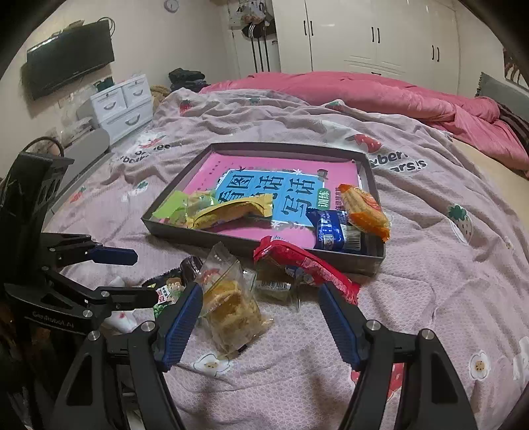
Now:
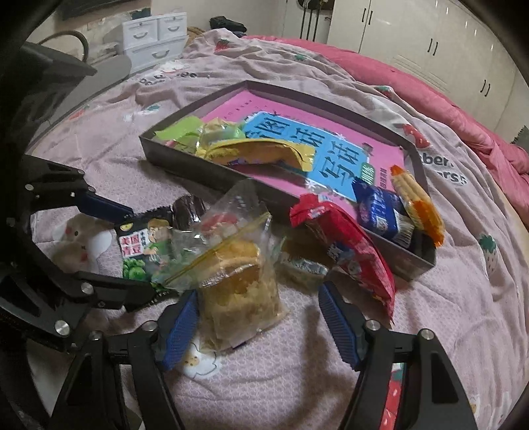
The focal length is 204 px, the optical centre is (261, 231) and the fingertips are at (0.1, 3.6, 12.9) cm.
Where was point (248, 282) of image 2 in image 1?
[235, 305]
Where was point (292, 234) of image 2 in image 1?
[262, 267]
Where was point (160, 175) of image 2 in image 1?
[165, 244]
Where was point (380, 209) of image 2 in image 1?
[326, 229]
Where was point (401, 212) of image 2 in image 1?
[348, 224]
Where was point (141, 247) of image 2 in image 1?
[165, 297]
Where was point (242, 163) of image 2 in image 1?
[221, 223]
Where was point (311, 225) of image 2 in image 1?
[267, 259]
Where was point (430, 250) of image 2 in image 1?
[381, 246]
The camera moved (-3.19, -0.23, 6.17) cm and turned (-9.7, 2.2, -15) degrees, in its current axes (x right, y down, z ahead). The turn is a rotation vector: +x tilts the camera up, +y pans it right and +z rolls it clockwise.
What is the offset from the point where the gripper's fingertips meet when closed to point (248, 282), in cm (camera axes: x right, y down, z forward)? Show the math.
Match in image 1: (235, 305)
Lens distortion: too large to triangulate
Depth ≈ 10.0 cm
Right of the camera = (x - centre x) · depth / focal length = (248 - 261) · 10.0 / 204 = -0.6 cm
Down from the camera = (y - centre y) · depth / focal length = (282 - 231) · 10.0 / 204 = 2.5 cm
Offset = (right, down, depth) - fingertips = (-0.6, 2.5, 10.0) - (0.1, 3.6, 12.9) = (-0.7, -1.1, -2.9) cm
Would closing now pinch that exact spot? no
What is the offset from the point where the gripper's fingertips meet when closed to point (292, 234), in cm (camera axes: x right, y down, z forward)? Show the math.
Match in image 1: (262, 267)
Lens distortion: small
Corrected for the turn = (262, 267) rotated by (9.7, -2.2, 15) degrees = (250, 231)
Disparity in x = 250 - 292 = -42 px
Pixels from centre = 250 - 261 = -11 px
Depth = (focal length · move right - pixels from centre · move ahead) / disparity = (204 · (-3.19) - (-11) · 6.17) / (-42) = (-650.76 - (-67.87)) / (-42) = -582.89 / (-42) = 13.9 cm
Right of the camera = (x - centre x) · depth / focal length = (292 - 261) · 13.9 / 204 = 2.1 cm
Down from the camera = (y - centre y) · depth / focal length = (234 - 231) · 13.9 / 204 = 0.2 cm
Offset = (right, down, depth) - fingertips = (2.1, 0.2, 13.9) - (0.1, 3.6, 12.9) = (2.0, -3.4, 1.0) cm
Would closing now pinch that exact spot? no
